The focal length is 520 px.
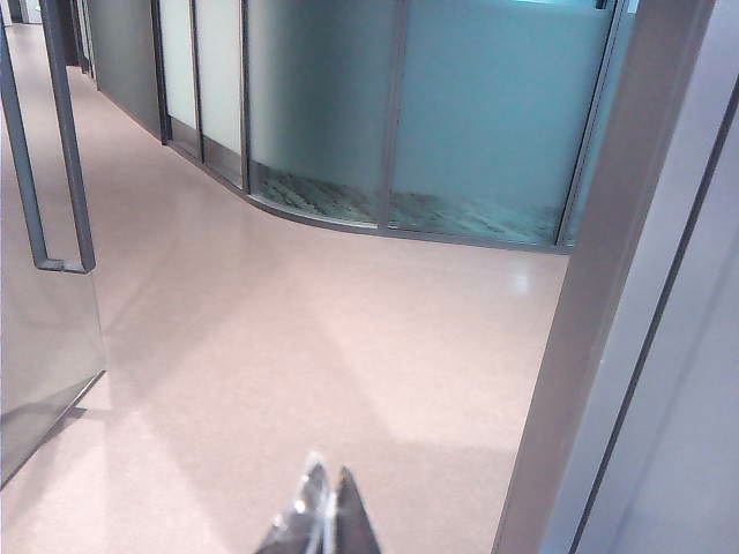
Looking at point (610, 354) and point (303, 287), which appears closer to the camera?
point (610, 354)

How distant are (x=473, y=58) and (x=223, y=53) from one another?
1416 millimetres

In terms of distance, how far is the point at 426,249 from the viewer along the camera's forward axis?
264.6 centimetres

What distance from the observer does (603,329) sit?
0.332 meters

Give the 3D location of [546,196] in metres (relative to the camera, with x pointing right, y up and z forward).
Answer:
(0.846, 0.413, 2.655)

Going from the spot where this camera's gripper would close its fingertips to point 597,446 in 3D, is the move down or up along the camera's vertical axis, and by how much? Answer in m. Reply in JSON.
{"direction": "down", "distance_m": 0.078}

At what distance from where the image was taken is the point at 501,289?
2317 millimetres

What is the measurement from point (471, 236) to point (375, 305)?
3.058ft

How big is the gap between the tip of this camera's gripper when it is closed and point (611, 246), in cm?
28.4

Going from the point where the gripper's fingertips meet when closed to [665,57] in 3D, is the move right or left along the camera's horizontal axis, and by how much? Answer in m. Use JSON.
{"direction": "right", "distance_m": 0.162}

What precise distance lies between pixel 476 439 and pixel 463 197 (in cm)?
154.1

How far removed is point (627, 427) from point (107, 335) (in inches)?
68.18

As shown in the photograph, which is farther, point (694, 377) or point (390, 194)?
point (390, 194)

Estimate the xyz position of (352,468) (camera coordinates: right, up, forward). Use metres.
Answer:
(-0.066, -0.473, 1.310)

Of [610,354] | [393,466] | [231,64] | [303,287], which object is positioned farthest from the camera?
[231,64]

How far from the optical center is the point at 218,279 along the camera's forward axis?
2137 mm

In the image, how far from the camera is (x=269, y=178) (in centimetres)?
292.7

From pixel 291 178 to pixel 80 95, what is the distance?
380.8 cm

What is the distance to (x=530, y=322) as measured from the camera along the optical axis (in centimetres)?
206.7

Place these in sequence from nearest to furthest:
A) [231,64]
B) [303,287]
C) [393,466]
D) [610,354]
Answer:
[610,354] → [393,466] → [303,287] → [231,64]

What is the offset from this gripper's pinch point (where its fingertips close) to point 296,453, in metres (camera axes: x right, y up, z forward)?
(-0.202, -0.406, 1.239)

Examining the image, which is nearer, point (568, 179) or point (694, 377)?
point (694, 377)

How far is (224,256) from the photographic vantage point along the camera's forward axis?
2349 millimetres

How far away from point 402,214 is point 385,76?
690mm

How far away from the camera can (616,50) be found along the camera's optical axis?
231.4cm

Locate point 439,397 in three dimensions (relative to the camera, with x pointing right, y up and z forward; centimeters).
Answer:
(18.2, -36.2, 159.3)

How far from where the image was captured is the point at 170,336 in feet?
5.744
